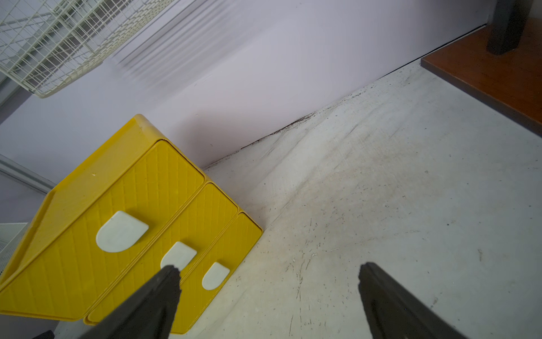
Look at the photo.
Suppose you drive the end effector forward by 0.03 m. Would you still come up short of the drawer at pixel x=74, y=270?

yep

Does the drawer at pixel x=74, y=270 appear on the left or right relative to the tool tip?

left

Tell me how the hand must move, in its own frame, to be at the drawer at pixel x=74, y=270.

left 0.177 m, down 0.069 m, forward 0.051 m

